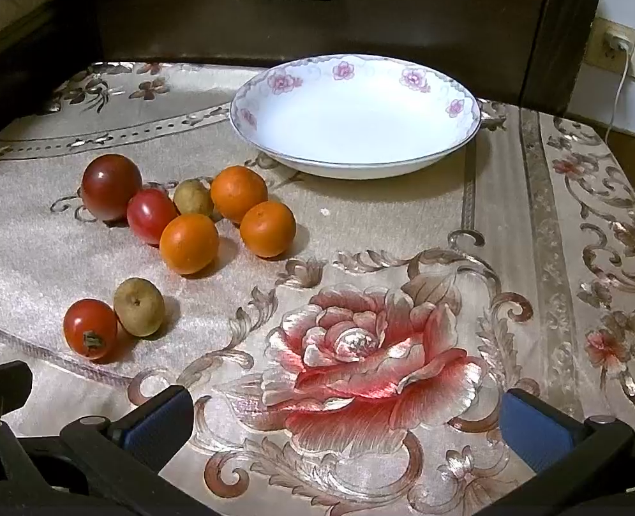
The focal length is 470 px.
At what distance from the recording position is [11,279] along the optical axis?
247mm

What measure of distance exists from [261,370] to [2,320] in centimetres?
15.6

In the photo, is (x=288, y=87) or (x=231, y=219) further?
(x=288, y=87)

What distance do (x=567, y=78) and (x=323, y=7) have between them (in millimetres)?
230

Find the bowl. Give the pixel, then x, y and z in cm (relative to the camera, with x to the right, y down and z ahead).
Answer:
[355,115], at (3.0, -11.4, 36.6)

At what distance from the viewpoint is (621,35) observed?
616 mm

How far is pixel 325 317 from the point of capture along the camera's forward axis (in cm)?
23.0

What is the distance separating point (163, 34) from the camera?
43.6cm

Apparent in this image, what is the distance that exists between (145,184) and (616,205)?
0.339 metres

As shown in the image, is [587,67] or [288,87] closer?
[288,87]

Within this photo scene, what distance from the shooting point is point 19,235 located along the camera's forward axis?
275mm

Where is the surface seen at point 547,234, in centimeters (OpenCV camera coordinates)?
(14.4, -1.6, 27.2)

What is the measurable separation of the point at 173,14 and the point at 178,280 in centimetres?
31.7

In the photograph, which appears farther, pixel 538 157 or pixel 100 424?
pixel 538 157

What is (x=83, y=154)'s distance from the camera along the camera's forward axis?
345 mm

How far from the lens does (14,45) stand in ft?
1.287

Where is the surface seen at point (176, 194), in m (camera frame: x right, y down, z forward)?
(-0.085, -0.039, 0.275)

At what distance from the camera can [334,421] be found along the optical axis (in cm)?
18.9
